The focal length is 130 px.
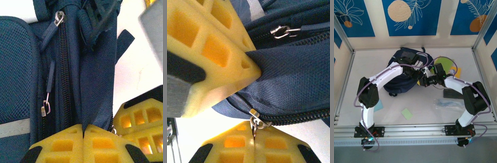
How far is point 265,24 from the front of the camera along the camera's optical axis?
8.5 cm

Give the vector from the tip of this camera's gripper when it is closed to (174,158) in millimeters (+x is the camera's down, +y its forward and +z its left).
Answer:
(162, 251, 194)

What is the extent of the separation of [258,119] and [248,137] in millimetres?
12

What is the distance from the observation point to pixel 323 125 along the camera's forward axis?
0.151 meters

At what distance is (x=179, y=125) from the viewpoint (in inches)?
15.21

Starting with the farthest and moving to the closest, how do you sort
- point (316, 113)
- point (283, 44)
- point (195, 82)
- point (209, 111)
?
point (209, 111) → point (283, 44) → point (316, 113) → point (195, 82)

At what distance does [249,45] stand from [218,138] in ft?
0.165

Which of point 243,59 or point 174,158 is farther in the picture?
point 174,158

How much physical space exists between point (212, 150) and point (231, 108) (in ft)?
0.113

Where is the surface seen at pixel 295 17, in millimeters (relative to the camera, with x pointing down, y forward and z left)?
(-39, 79, -29)

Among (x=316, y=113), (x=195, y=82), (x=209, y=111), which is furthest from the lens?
(x=209, y=111)

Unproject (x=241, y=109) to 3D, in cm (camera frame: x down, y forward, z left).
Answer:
(1.8, 8.5, 0.4)

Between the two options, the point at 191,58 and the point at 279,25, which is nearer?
the point at 191,58

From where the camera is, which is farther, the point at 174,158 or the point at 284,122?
the point at 174,158

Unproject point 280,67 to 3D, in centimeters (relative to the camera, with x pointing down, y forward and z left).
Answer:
(-0.6, 5.7, -1.4)

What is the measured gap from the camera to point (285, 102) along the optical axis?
0.194 ft

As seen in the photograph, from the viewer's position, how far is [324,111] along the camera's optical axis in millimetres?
61

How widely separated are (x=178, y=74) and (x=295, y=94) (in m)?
0.044

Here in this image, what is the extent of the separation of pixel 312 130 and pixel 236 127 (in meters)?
0.118

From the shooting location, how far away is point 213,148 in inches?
2.39

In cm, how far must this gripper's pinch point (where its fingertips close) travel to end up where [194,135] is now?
28.0

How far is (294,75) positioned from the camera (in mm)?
55

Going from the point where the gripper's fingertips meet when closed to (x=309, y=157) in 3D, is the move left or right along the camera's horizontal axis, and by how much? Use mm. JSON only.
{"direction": "right", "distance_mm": 20}

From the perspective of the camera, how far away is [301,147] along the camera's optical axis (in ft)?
0.197

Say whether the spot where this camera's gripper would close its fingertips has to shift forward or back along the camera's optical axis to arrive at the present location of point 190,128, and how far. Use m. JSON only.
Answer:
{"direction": "forward", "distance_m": 0.249}

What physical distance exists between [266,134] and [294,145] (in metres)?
0.016

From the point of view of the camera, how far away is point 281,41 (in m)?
0.087
